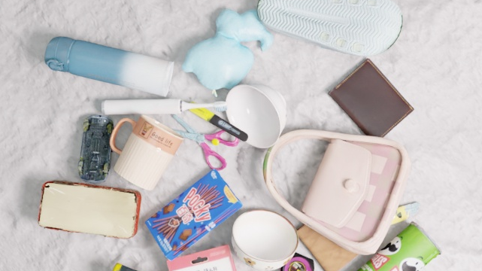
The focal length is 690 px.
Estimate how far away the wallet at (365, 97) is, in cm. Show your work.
Endpoints: (347, 75), (394, 128)
True size ≈ 12.3 cm
Size in the image = √((394 - 347)² + (128 - 75)²) = 71 px
Depth = focal length × true size / size in the image = 690 × 12.3 / 71 = 119.5 cm
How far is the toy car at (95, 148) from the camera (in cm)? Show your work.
Endpoints: (98, 115), (92, 181)
True size ≈ 11.8 cm
Size in the image = √((98 - 92)² + (181 - 115)²) = 66 px
Depth = focal length × true size / size in the image = 690 × 11.8 / 66 = 123.4 cm
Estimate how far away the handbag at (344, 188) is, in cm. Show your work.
Endpoints: (262, 169), (409, 169)
True size ≈ 24.8 cm
Size in the image = 409 - 262 = 147 px
Depth = focal length × true size / size in the image = 690 × 24.8 / 147 = 116.4 cm
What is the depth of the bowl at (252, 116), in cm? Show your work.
Endpoints: (257, 85), (257, 148)
True size ≈ 10.8 cm
Size in the image = 148 - 85 = 63 px
Depth = focal length × true size / size in the image = 690 × 10.8 / 63 = 118.3 cm
